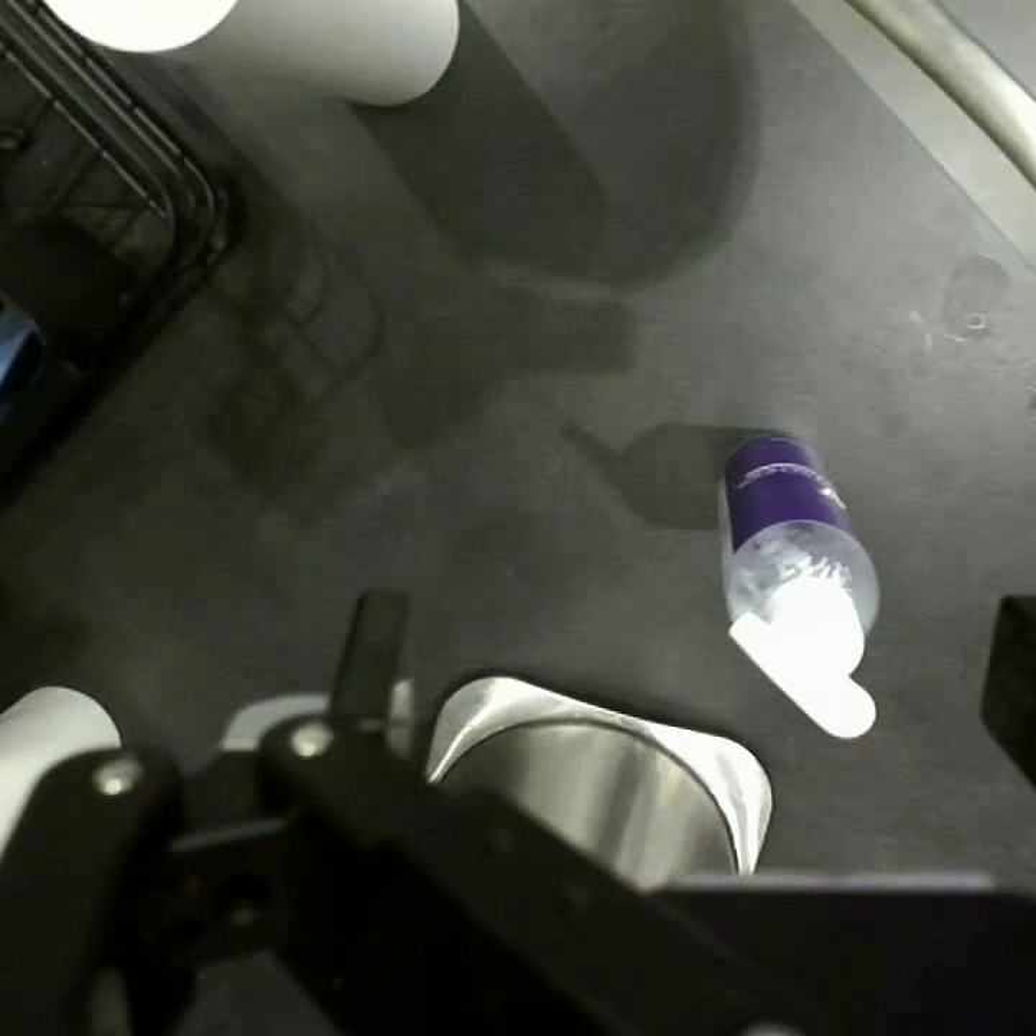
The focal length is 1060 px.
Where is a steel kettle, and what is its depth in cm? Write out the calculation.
Location: (580, 807)
Endpoints: (432, 742), (764, 836)
Size in pixels = √((764 − 432)² + (836 − 742)²) = 345 px
Physical size ≈ 16.4 cm
Depth = focal length × physical size ÷ size in pixels = 1060 × 16.4 ÷ 345 = 50.4 cm
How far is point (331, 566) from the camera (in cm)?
52.0
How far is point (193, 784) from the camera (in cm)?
11.3
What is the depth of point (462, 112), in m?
0.45
